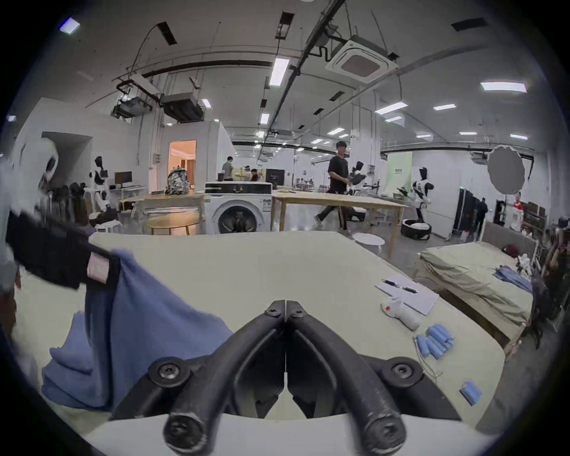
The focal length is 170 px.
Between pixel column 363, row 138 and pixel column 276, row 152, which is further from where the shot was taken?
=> pixel column 276, row 152
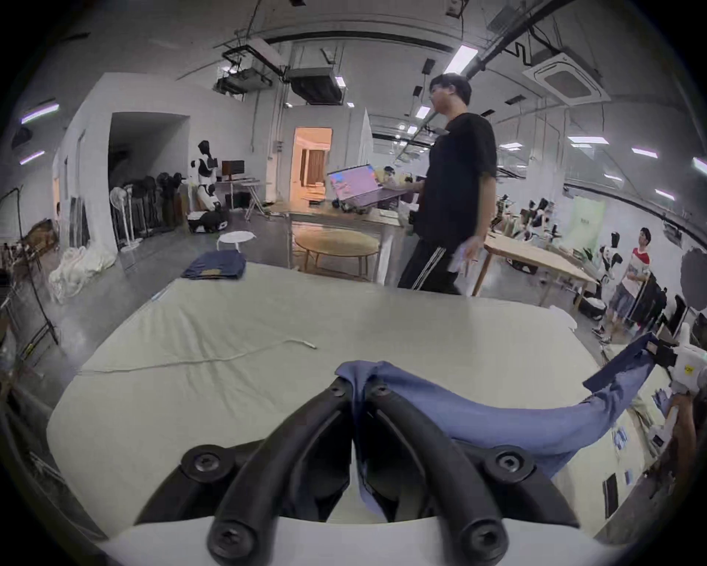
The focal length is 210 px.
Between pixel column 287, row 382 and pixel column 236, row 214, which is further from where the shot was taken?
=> pixel column 236, row 214
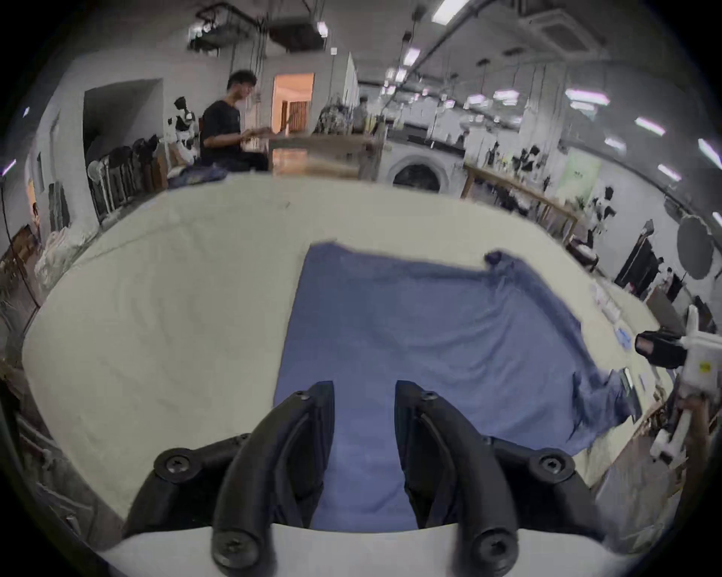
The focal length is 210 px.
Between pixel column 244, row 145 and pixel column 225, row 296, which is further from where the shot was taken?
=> pixel column 244, row 145
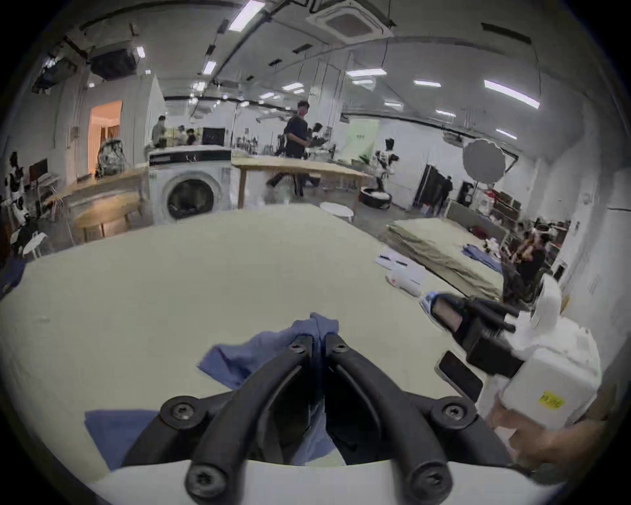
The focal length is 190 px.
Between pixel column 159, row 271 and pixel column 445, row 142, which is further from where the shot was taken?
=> pixel column 445, row 142
